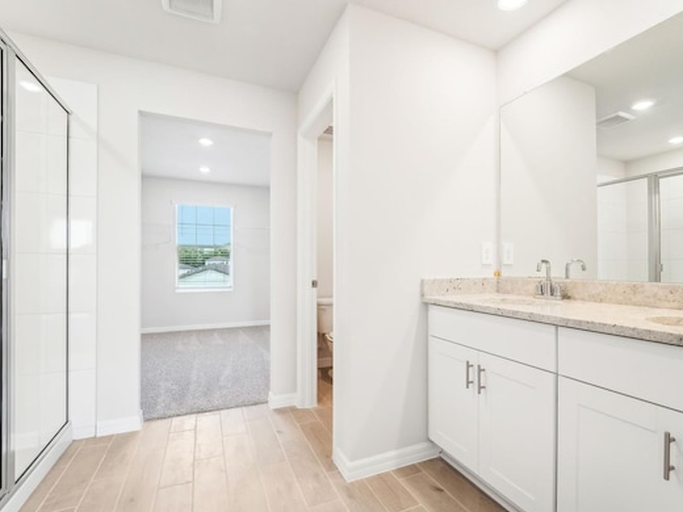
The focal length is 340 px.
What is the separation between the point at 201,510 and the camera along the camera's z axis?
151cm

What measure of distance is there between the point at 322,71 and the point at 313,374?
214cm

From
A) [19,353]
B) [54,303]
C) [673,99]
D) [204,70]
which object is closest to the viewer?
[673,99]

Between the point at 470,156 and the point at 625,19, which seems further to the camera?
the point at 470,156

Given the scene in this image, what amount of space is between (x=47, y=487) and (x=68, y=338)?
80 centimetres

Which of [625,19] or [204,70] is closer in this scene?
[625,19]

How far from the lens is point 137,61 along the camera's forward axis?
2.37 meters

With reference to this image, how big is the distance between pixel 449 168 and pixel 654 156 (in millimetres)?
926

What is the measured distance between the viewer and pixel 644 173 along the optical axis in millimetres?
1501

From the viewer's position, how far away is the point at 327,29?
2.01 metres

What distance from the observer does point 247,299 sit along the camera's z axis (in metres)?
6.28

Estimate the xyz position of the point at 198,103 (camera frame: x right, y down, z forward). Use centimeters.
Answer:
(-103, -111, 252)

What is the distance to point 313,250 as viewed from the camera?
2.62 m

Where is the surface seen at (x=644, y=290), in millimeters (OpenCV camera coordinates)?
(1354, 155, 1450)

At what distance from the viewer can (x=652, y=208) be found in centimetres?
147

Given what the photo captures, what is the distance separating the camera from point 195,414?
8.26 feet

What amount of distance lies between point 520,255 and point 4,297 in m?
2.64

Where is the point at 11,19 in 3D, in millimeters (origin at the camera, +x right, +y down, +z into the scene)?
(-1865, -1344, 2016)

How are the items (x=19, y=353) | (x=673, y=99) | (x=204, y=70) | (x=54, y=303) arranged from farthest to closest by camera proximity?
(x=204, y=70), (x=54, y=303), (x=19, y=353), (x=673, y=99)

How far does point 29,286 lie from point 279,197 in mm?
1558

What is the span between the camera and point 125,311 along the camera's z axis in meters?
2.31

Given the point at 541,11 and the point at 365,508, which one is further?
the point at 541,11

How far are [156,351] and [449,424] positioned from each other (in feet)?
13.2
